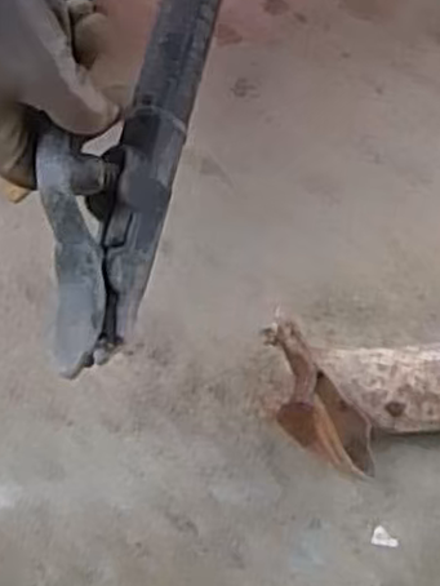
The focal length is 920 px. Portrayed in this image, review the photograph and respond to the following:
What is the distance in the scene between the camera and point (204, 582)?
1.750 ft

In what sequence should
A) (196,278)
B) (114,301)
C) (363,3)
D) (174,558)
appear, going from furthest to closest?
1. (363,3)
2. (196,278)
3. (174,558)
4. (114,301)

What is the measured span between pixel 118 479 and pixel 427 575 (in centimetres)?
18.8

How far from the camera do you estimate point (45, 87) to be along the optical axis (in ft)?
1.384

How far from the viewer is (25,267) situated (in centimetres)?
62.0

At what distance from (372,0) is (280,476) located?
349 mm

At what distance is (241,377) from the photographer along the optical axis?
57.3 cm

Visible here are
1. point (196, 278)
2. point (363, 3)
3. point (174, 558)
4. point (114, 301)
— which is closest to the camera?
point (114, 301)

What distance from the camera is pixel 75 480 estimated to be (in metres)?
0.563

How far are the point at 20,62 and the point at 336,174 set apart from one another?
266 millimetres

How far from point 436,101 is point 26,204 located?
0.959 feet

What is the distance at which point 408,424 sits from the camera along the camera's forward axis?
514 millimetres

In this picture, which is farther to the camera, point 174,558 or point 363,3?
point 363,3

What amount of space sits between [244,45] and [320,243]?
0.548 feet

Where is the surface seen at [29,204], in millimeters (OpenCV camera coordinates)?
(-133, -62, 632)

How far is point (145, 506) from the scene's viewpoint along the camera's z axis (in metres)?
0.552

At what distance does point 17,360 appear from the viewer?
59.6 cm

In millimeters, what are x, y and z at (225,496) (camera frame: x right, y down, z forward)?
(3, 121, 548)

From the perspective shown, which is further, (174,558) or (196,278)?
(196,278)

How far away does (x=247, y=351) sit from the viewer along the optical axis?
1.892 ft

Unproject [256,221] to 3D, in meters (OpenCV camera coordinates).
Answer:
(0.024, -0.048, 0.607)

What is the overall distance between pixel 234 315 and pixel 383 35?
23.5 cm
